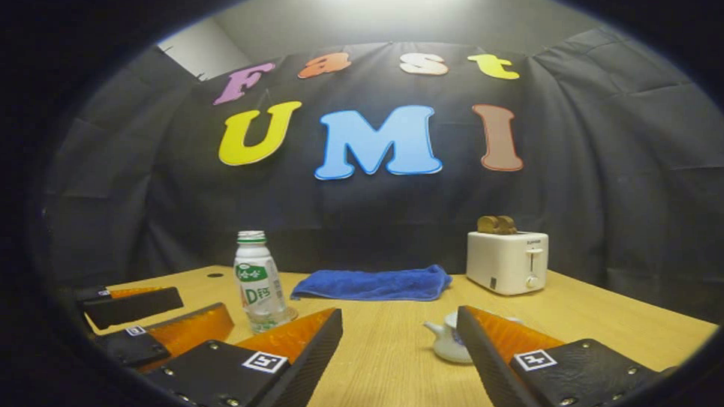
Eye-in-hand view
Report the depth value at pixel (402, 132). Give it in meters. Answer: The distance from the camera to pixel (402, 132) comes out to 0.640 meters.
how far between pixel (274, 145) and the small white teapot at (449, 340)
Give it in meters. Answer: The real-world distance between pixel (274, 145) and the small white teapot at (449, 340) is approximately 0.739 meters.
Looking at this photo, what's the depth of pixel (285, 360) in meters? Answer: Pixel (285, 360) has a depth from the camera of 0.064 meters.
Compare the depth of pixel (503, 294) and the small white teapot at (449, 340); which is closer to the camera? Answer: When pixel (503, 294) and the small white teapot at (449, 340) are compared by distance to the camera, the closer is the small white teapot at (449, 340).
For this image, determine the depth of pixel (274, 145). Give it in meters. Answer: Judging by eye, pixel (274, 145) is 0.684 meters from the camera.
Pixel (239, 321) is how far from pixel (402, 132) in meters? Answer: The actual distance between pixel (402, 132) and pixel (239, 321) is close to 0.671 meters.
